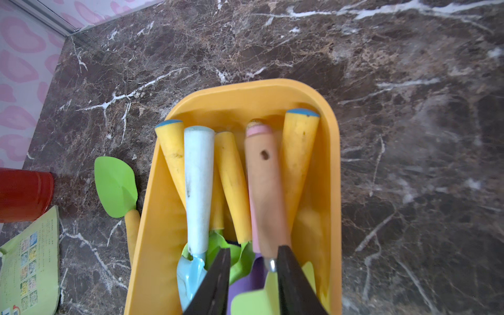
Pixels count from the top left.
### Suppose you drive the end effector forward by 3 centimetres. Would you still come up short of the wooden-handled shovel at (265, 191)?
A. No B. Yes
B. Yes

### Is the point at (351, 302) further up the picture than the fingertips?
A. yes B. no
B. no

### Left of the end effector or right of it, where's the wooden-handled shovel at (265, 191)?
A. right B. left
A. right

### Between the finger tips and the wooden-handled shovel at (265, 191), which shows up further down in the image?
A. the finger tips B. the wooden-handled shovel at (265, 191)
A. the finger tips

